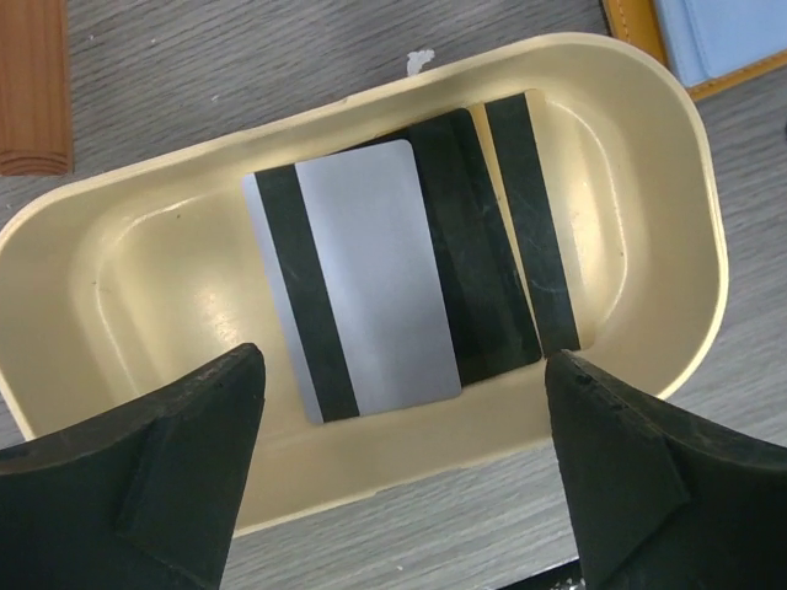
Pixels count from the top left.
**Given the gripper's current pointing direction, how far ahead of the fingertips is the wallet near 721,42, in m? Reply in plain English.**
The approach-axis offset between the TCP and the wallet near 721,42 is 0.076 meters.

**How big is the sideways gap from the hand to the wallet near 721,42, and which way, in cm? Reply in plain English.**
In the left-right direction, the wallet near 721,42 is displaced from the claw by 9.4 centimeters to the right.

